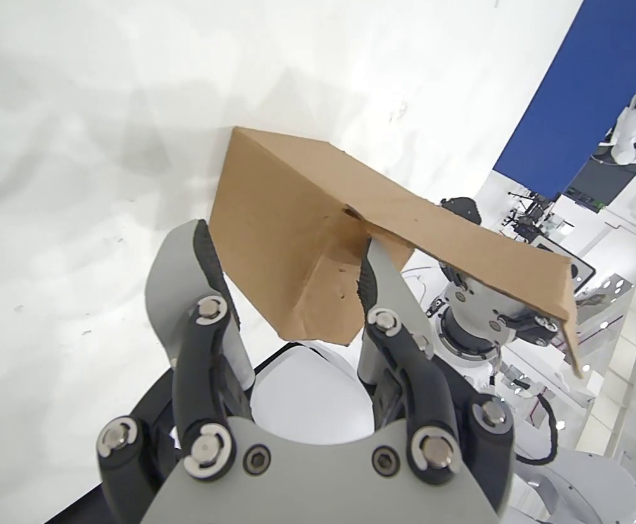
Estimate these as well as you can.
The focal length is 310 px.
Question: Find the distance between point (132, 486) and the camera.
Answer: roughly 0.064 m

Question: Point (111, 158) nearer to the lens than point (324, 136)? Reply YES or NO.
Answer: YES

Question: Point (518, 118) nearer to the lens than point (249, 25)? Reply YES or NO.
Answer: NO

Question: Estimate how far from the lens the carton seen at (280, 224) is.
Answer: roughly 0.143 m

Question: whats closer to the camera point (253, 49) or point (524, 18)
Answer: point (253, 49)

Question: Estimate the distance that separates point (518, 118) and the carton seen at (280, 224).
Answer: roughly 0.556 m

